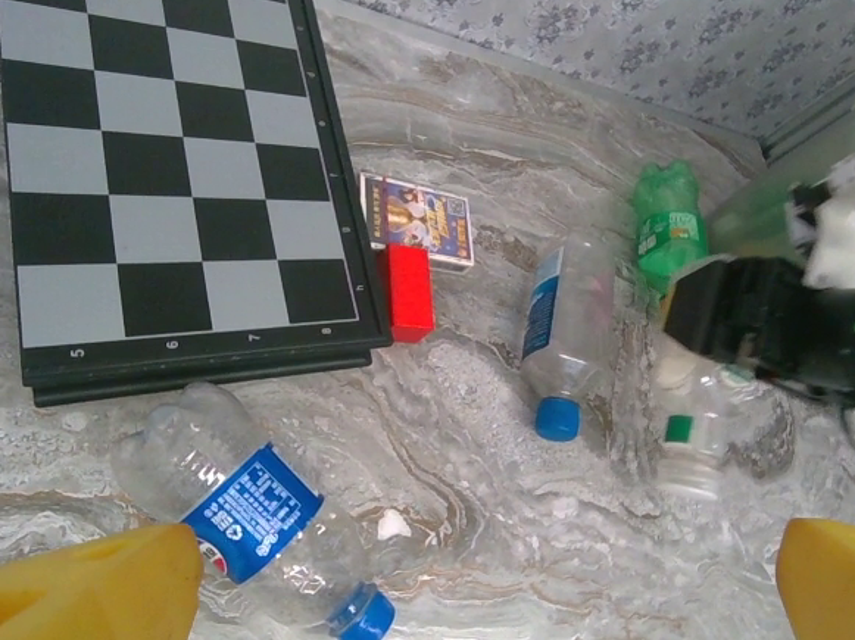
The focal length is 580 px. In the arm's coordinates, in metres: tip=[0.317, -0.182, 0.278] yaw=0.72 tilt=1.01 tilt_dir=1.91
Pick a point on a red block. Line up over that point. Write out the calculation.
Red block: at (403, 264)
Where the gripper would land: (243, 595)
Offset right in the image ≈ 0.067 m
Offset up in the image ≈ 0.205 m
Image right, in the arm's axes = (cos(yaw), sin(yaw)) = (cos(0.72), sin(0.72)) = (0.752, 0.659)
Image up, in the arm's axes = (-sin(yaw), cos(yaw)) = (-0.659, 0.752)
Move = offset right × image right + offset up × image up = 0.067 × (0.752, 0.659) + 0.205 × (-0.659, 0.752) = (-0.085, 0.198) m
Goal = tip + move = (0.317, -0.182) + (-0.085, 0.198) = (0.232, 0.016) m
Distance to move = √((-0.085)² + 0.198²) = 0.215 m
Lined up before moving (within 0.02 m)? 0.215 ≥ 0.02, so no
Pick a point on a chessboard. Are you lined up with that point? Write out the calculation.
Chessboard: at (192, 242)
Where the gripper would land: (243, 595)
Offset right in the image ≈ -0.059 m
Offset up in the image ≈ 0.173 m
Image right, in the arm's axes = (cos(yaw), sin(yaw)) = (cos(0.72), sin(0.72)) = (0.752, 0.659)
Image up, in the arm's axes = (-sin(yaw), cos(yaw)) = (-0.659, 0.752)
Move = offset right × image right + offset up × image up = -0.059 × (0.752, 0.659) + 0.173 × (-0.659, 0.752) = (-0.158, 0.091) m
Goal = tip + move = (0.317, -0.182) + (-0.158, 0.091) = (0.159, -0.091) m
Distance to move = √((-0.158)² + 0.091²) = 0.182 m
Lined up (within 0.02 m)? 0.182 ≥ 0.02, so no
